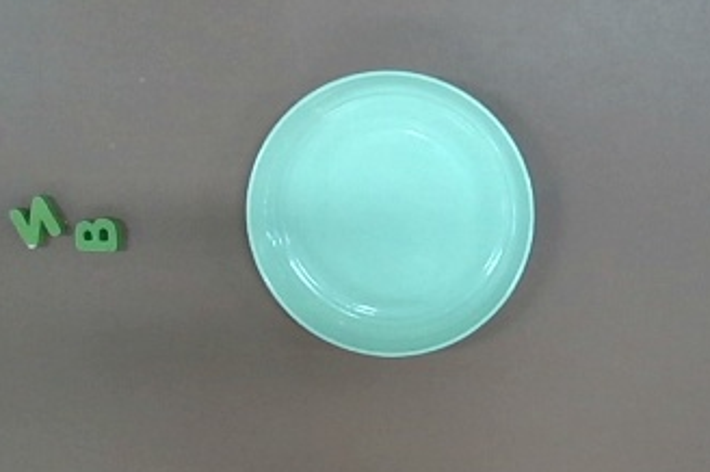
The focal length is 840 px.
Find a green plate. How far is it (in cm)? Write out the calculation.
Location: (388, 195)
Opposite edges: (247, 214), (533, 214)
Span in pixels = 533 − 247 = 286 px
Real span ≈ 19.7 cm
Distance = focal length × real span / span in pixels = 840 × 19.7 / 286 = 57.9 cm
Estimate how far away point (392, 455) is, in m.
0.633
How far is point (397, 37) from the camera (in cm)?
58.0
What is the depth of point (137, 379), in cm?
63.2
